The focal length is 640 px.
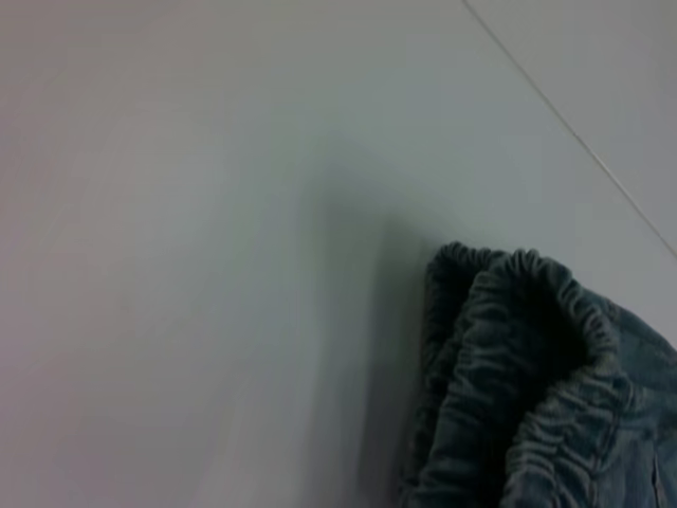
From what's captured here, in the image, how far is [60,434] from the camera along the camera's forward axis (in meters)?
0.145

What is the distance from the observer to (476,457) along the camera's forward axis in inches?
7.86

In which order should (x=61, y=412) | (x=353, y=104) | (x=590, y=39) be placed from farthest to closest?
(x=590, y=39)
(x=353, y=104)
(x=61, y=412)

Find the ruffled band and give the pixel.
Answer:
[518,370]

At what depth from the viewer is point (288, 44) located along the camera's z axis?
0.784 ft

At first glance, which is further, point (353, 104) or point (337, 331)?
point (353, 104)

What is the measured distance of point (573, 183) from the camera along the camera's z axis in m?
0.374

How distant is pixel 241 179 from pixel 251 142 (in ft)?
0.050

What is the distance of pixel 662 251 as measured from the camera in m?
0.438

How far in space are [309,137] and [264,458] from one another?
112 millimetres

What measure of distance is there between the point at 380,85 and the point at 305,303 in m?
0.112

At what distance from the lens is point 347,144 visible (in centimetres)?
24.5

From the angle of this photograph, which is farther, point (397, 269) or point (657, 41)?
point (657, 41)

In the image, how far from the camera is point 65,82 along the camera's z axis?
6.76 inches

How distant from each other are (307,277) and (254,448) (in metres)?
0.058

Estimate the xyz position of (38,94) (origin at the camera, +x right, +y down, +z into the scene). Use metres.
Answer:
(-0.074, -0.041, 0.166)

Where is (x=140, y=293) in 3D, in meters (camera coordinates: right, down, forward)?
(-0.050, 0.010, 0.168)

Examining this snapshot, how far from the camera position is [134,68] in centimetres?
18.9
